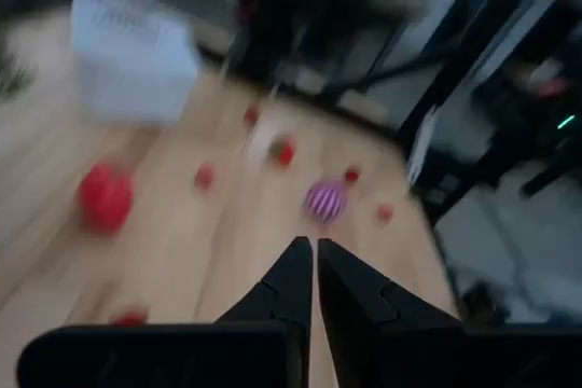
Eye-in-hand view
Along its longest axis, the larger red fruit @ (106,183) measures 66 mm.
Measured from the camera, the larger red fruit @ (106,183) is 319 mm away.
